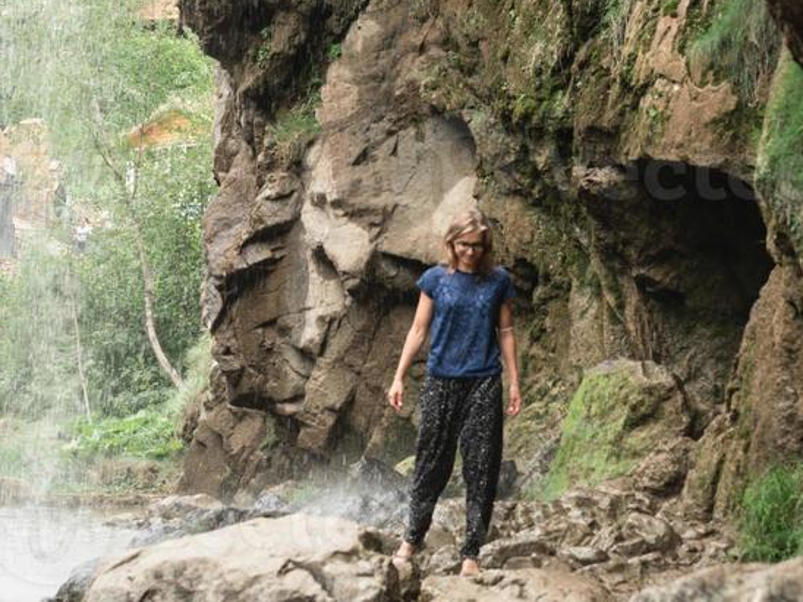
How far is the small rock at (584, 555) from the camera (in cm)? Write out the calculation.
Opposite edges: (563, 557), (607, 554)
Physical size ≈ 26.5 cm
Size in the image = √((607 - 563)² + (557 - 554)²) = 44 px
Focal length ≈ 1360 px
Depth = focal length × physical size / size in the image = 1360 × 26.5 / 44 = 819.1 cm
